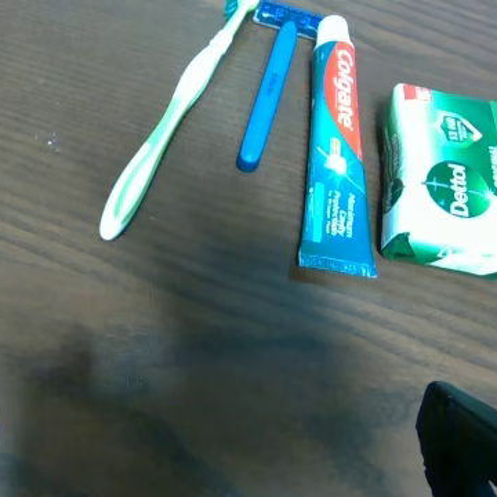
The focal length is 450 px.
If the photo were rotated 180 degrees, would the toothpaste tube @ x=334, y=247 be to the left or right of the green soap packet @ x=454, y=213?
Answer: right
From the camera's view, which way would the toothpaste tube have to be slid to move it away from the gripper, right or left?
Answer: right
